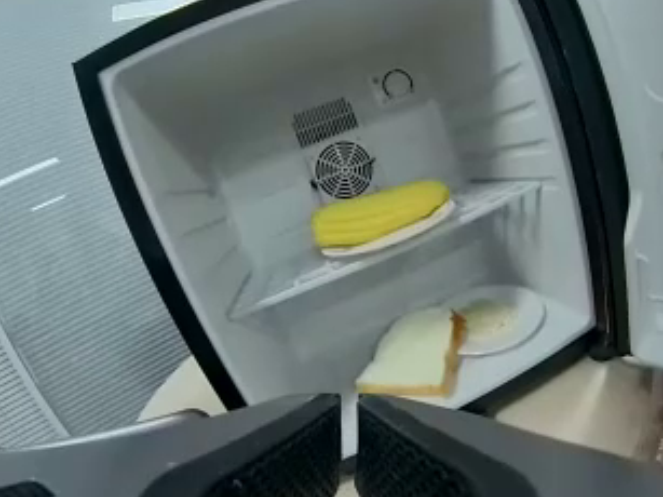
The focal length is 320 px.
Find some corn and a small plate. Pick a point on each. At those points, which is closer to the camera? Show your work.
Corn: at (379, 212), depth ≈ 32.6 cm
Small plate: at (502, 320), depth ≈ 36.9 cm
Comparison: 32.6 < 36.9
Answer: corn
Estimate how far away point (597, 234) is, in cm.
27.2
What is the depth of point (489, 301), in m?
0.42
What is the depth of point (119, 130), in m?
0.22
